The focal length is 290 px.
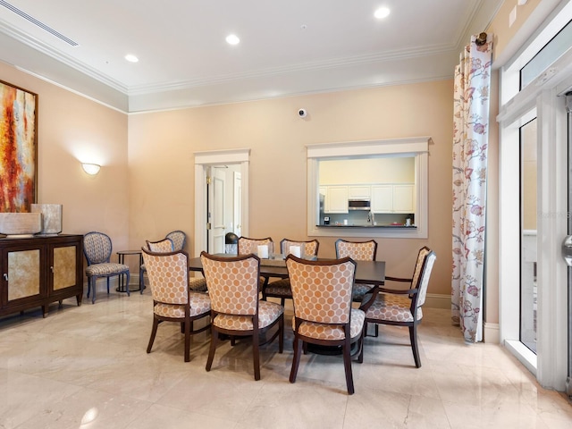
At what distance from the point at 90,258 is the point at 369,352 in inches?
163

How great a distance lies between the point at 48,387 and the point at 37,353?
73cm

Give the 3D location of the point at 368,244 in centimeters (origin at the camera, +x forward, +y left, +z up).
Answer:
(357, -102, -37)

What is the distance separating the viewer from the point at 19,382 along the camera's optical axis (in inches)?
82.7

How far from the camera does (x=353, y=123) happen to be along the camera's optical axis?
417 centimetres

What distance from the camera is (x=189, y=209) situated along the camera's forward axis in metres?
4.95

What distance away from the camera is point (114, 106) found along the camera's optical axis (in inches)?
196

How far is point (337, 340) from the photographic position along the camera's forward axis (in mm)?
2016

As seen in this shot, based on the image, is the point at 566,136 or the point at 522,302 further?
the point at 522,302

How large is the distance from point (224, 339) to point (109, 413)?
46.8 inches

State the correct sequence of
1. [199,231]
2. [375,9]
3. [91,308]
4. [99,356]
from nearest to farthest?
1. [99,356]
2. [375,9]
3. [91,308]
4. [199,231]

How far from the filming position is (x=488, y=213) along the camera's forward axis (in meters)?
2.81

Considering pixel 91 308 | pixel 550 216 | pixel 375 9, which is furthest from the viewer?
pixel 91 308

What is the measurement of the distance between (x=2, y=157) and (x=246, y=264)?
3.56m

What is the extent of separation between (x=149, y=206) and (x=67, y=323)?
91.3 inches

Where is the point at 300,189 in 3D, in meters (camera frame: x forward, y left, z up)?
(4.38, -0.22, 0.38)

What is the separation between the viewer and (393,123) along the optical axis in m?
4.01

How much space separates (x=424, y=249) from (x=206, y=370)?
2.13 metres

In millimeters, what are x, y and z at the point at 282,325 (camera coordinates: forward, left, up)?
(2570, 28, -985)

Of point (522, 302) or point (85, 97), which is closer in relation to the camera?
point (522, 302)

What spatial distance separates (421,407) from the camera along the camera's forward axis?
1841 mm

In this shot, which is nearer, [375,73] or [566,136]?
[566,136]

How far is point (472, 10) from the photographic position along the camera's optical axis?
120 inches
